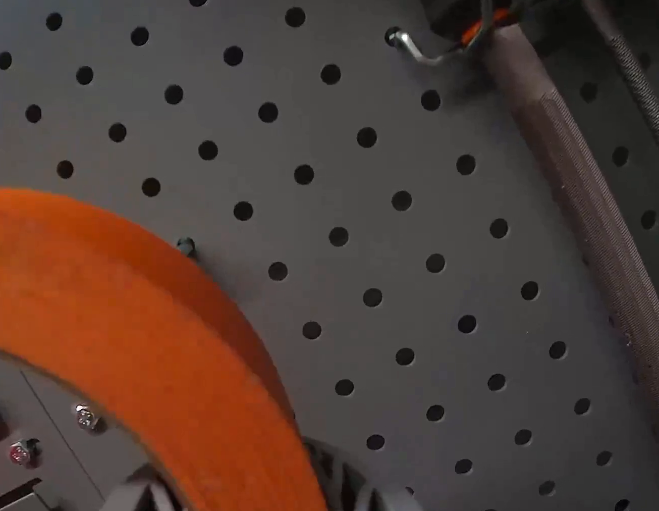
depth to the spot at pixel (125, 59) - 17.4 cm
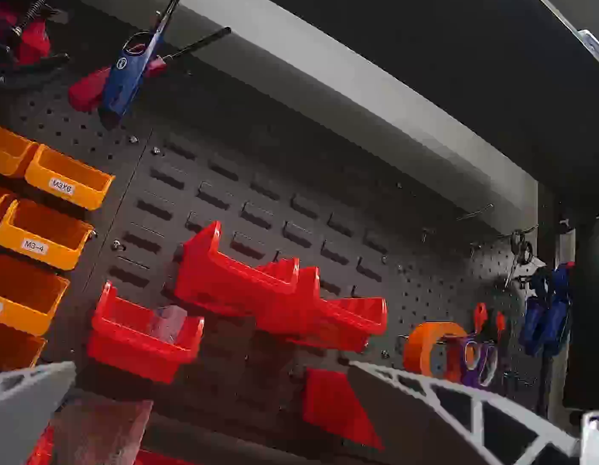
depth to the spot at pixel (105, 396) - 46.4 cm
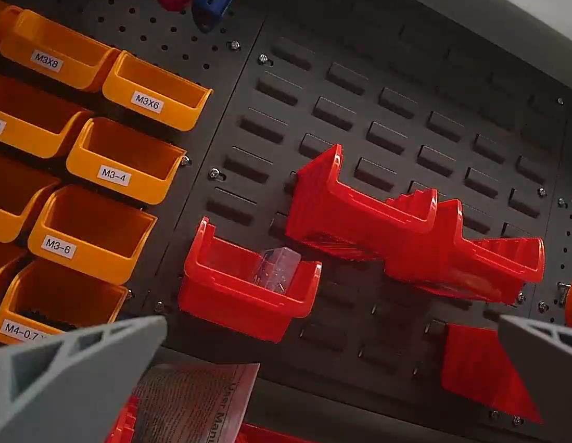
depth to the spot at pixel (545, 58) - 84.1 cm
